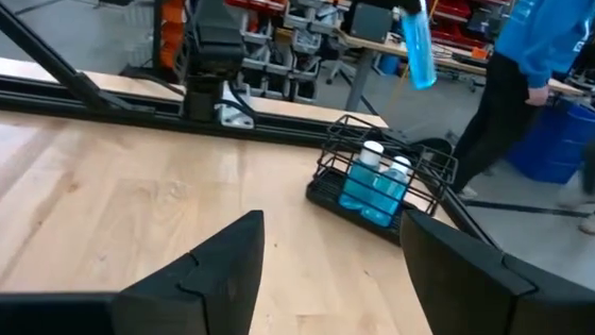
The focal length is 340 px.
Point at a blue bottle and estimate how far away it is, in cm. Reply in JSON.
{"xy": [355, 196], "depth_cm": 41.6}
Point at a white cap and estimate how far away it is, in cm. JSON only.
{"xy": [374, 148], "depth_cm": 40.0}
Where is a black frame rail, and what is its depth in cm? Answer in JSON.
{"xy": [71, 98], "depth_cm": 49.7}
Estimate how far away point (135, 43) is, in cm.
250.4
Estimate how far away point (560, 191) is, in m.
2.783
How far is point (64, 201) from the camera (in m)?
0.351
